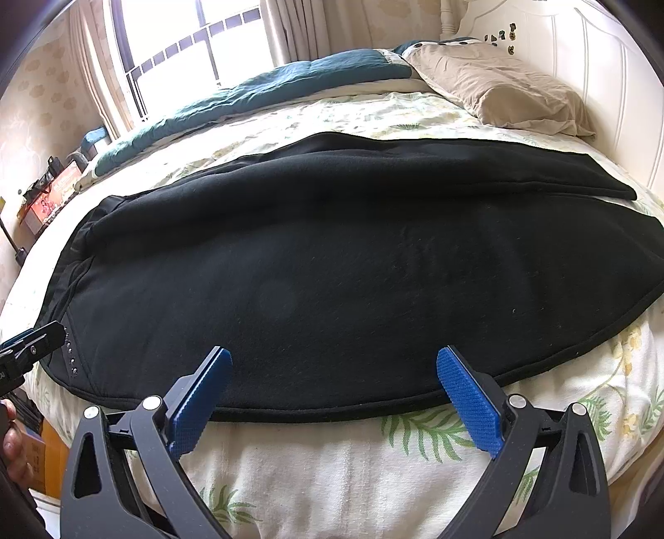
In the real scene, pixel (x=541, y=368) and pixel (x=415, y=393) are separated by 6.9cm, point to point.
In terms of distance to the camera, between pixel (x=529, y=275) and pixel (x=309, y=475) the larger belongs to pixel (x=529, y=275).
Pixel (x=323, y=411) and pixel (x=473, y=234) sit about 14.5cm from each other.
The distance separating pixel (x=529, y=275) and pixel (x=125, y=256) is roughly 36.2cm.
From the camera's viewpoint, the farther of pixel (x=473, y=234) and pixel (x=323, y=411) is pixel (x=473, y=234).
